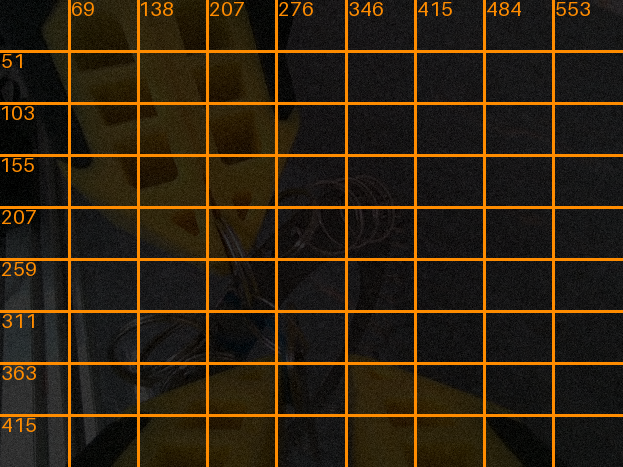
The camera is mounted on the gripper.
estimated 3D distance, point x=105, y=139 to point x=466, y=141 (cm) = 36.9
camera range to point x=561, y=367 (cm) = 25.2
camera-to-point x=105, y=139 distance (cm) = 7.5
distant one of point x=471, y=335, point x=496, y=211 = point x=496, y=211
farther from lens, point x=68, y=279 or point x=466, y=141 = point x=466, y=141
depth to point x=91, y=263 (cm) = 31.9
